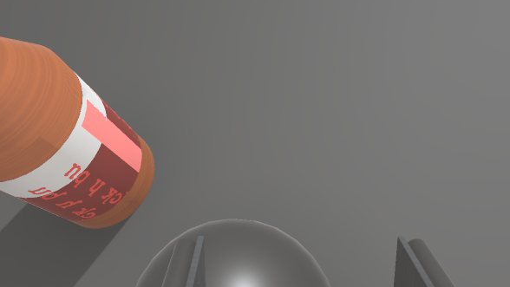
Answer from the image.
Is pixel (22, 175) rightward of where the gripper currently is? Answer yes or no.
No
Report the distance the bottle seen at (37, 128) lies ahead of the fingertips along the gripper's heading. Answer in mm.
40 mm
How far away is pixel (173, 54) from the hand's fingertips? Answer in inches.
6.4 in
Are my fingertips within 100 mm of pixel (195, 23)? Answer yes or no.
No
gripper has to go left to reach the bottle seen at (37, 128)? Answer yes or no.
Yes
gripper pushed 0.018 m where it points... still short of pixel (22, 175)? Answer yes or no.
Yes
